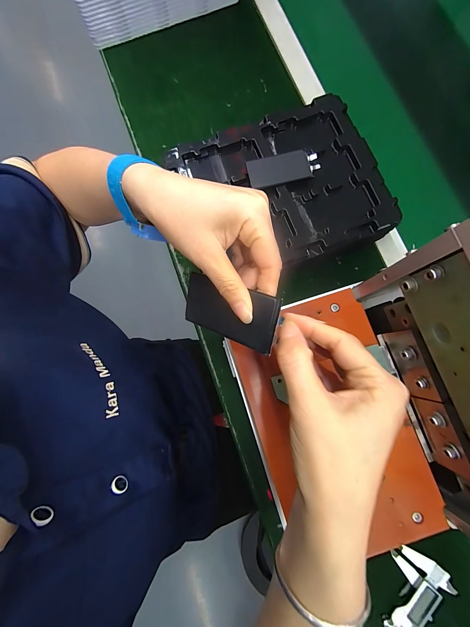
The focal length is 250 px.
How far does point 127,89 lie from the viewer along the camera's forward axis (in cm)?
43.9

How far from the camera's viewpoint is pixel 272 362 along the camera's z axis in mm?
248

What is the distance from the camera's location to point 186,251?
0.565 feet

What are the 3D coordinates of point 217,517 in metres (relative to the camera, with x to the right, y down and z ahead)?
(-0.032, 0.377, 0.469)

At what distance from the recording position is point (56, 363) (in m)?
0.190

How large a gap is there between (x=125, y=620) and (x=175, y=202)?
0.304 m

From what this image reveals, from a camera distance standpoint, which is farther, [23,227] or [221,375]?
[221,375]

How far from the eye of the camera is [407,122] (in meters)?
0.431

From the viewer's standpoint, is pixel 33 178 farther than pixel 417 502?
Yes

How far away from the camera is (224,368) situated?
35.9cm

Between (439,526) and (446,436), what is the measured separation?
9.0 centimetres

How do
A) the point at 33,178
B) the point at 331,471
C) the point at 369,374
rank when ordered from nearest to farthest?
the point at 331,471
the point at 369,374
the point at 33,178

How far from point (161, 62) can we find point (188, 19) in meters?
0.107

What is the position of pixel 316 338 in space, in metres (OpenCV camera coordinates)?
(0.056, 0.017, 0.173)

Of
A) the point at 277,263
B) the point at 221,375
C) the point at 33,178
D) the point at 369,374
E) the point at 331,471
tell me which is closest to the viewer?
the point at 331,471

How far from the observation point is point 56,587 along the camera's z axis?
14.1 centimetres

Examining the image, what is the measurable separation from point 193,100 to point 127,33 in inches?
7.35

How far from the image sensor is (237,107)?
1.457ft

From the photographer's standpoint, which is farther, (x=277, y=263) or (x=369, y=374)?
(x=277, y=263)

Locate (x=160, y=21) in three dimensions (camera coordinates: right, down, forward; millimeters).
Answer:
(-135, -528, 458)

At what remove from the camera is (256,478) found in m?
0.331

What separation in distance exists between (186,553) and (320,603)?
1.262 metres

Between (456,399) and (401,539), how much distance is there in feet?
0.464
